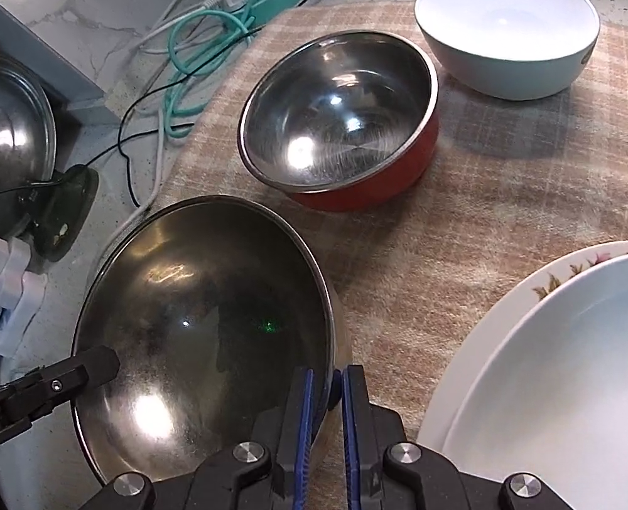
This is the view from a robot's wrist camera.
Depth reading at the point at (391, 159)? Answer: 164 mm
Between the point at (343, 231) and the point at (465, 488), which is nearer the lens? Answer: the point at (465, 488)
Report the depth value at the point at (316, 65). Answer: 218 mm
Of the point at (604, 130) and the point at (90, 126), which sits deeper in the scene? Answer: the point at (90, 126)
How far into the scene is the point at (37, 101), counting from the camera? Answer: 441 mm
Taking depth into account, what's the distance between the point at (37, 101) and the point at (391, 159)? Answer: 562 mm
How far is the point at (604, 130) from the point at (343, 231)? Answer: 175 mm
